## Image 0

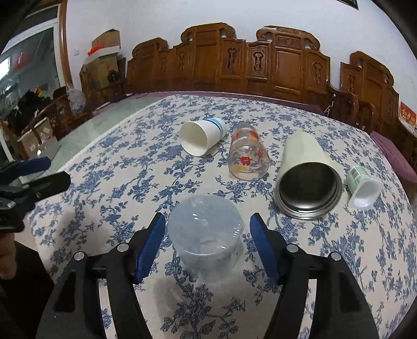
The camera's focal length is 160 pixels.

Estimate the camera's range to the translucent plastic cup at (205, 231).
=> 108 millimeters
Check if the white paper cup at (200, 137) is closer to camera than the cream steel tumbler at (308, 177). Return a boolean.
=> false
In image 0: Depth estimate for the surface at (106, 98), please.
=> 1397 millimeters
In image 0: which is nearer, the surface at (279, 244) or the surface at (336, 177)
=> the surface at (279, 244)
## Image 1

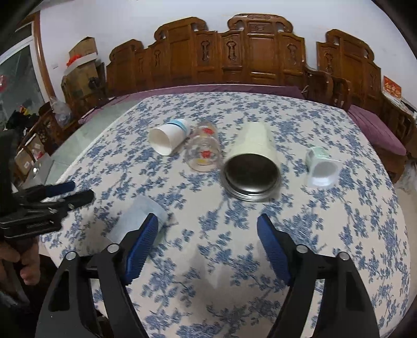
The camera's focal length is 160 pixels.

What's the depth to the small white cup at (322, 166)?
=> 221 millimeters
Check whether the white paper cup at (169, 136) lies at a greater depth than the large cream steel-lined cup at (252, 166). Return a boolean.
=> true
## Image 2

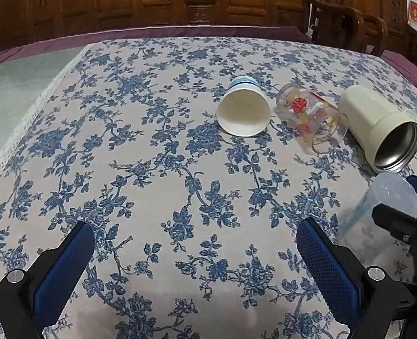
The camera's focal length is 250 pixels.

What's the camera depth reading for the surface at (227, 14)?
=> 1145 millimeters
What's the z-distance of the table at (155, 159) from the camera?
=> 306 millimeters
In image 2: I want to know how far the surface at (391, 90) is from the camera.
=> 502 millimeters
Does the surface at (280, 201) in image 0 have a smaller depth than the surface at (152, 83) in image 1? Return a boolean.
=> true
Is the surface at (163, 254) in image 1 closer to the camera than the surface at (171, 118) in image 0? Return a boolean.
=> true
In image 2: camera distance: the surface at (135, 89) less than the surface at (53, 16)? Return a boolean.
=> true
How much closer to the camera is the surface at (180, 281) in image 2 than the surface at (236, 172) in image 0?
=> 56 millimeters
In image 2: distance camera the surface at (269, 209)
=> 261 millimeters
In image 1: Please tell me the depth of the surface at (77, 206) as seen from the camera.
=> 136 millimeters
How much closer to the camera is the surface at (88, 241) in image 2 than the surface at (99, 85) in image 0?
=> 1209 millimeters
